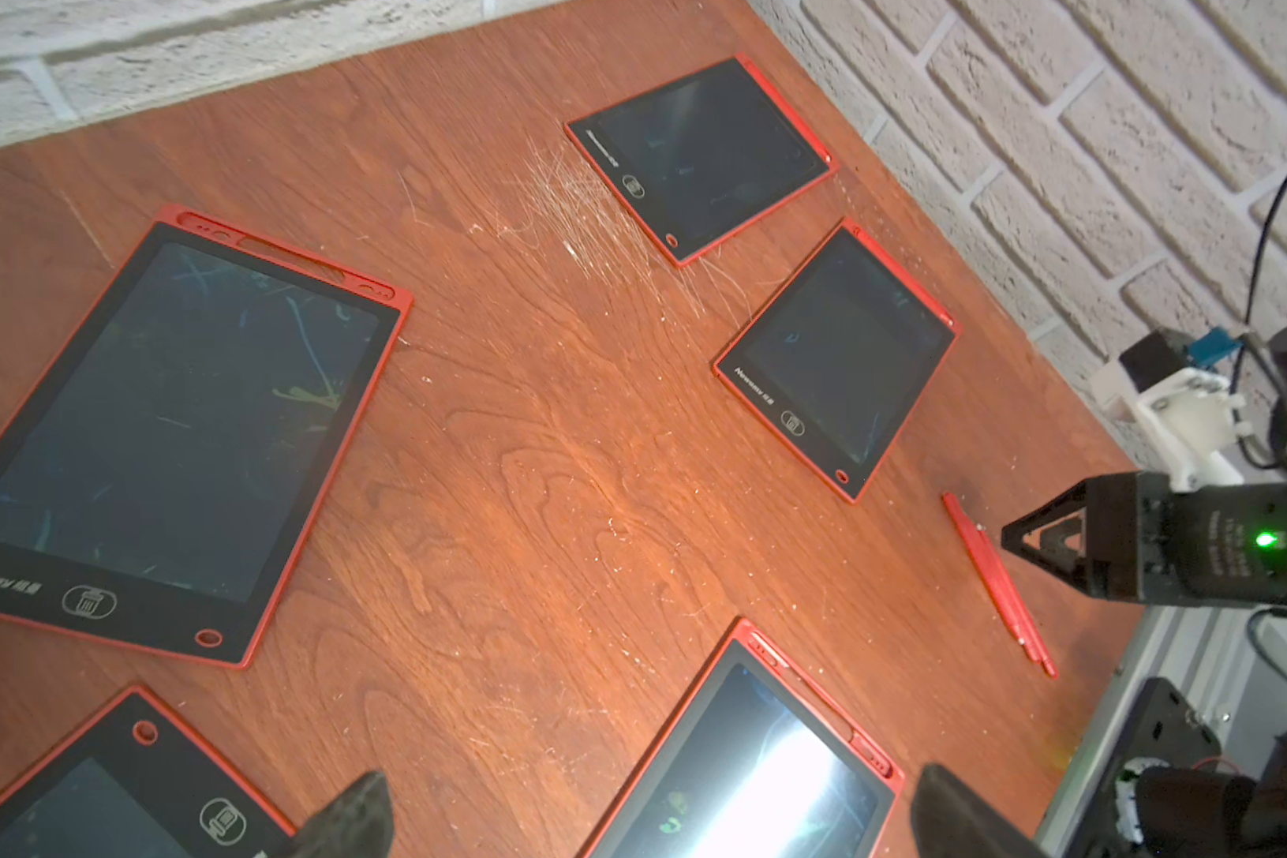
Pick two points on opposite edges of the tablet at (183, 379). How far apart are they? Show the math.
True size ≈ 22.1 cm
Edges: (69, 631), (249, 234)
Size in the image = √((249 - 69)² + (631 - 234)²) = 436 px
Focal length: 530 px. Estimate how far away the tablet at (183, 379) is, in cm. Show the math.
Distance = focal length × true size / size in the image = 530 × 22.1 / 436 = 26.9 cm
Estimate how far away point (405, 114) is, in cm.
38.3
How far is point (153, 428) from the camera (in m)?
0.277
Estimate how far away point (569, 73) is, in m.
0.441
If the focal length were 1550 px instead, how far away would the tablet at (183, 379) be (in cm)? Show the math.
Distance = focal length × true size / size in the image = 1550 × 22.1 / 436 = 78.6 cm
